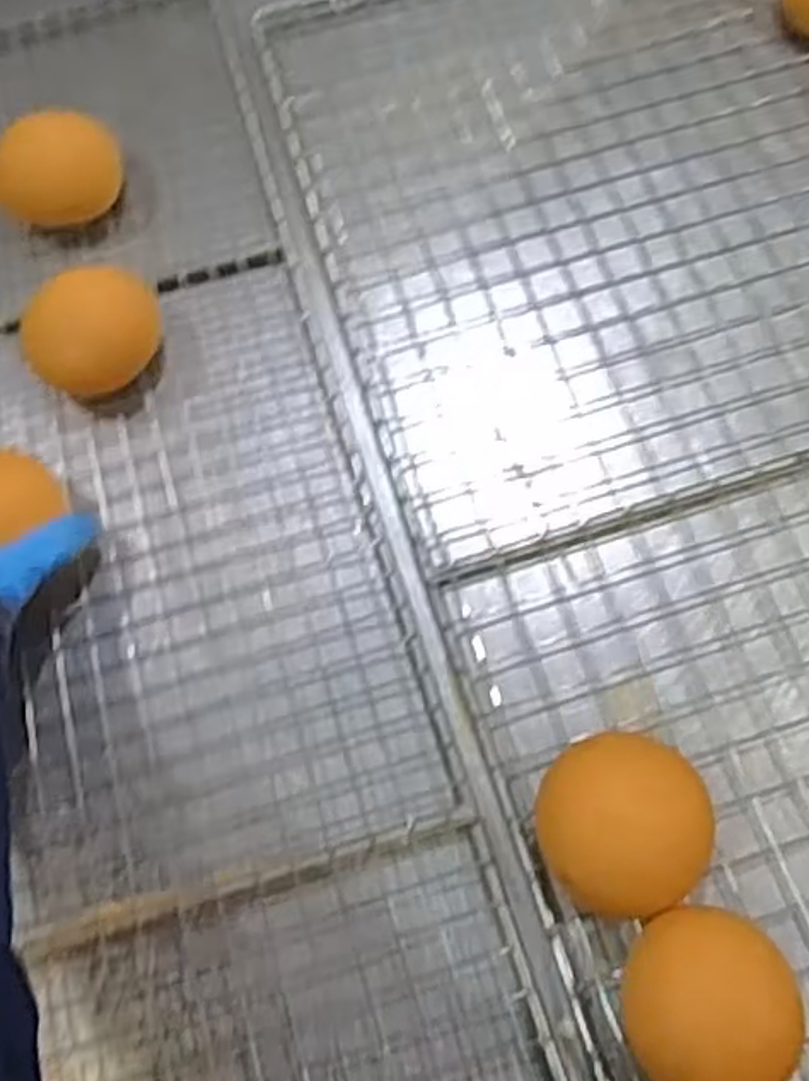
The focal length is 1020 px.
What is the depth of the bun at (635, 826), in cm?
48.2
